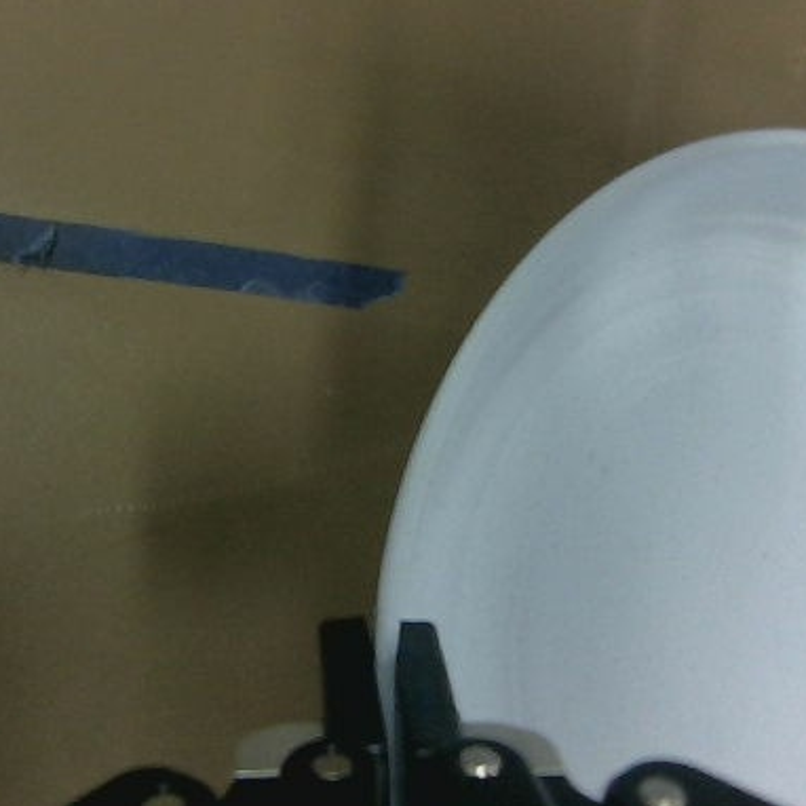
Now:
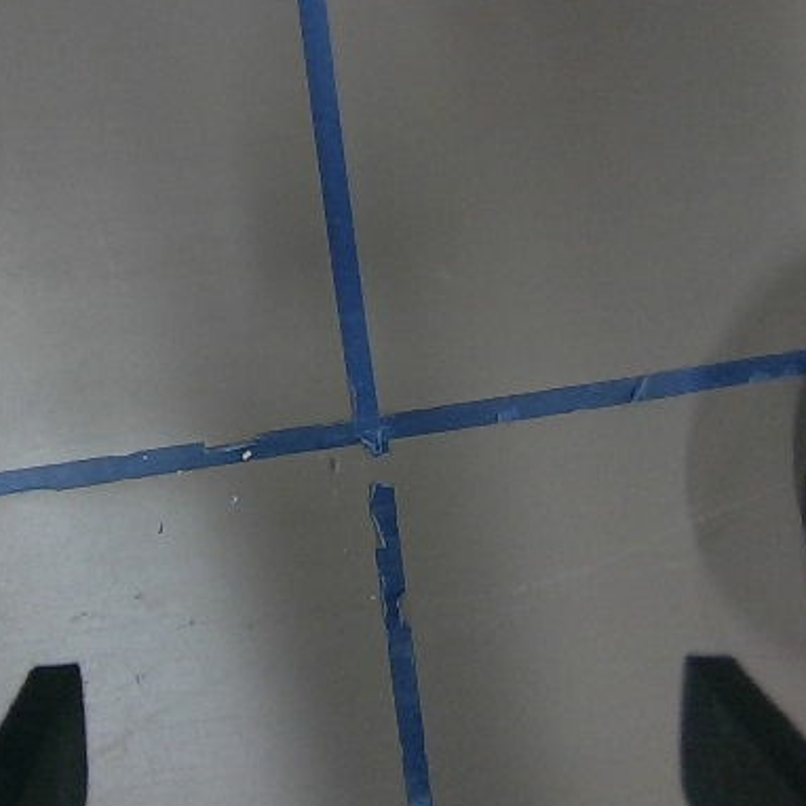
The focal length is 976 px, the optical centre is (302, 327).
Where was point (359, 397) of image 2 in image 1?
out of view
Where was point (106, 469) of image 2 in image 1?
out of view
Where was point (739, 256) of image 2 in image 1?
[223, 64]
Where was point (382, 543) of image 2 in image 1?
out of view
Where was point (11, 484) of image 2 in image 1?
out of view
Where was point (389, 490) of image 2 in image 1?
out of view
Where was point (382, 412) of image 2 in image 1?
out of view
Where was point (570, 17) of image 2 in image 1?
out of view
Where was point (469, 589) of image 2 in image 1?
out of view
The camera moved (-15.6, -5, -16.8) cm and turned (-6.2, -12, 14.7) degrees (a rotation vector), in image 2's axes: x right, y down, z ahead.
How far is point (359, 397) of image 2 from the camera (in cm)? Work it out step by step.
Match in image 1: out of view, so can't triangulate
Depth ≈ 36.3 cm
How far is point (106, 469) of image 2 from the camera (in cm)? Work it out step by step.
Match in image 1: out of view, so can't triangulate
Depth ≈ 35.8 cm
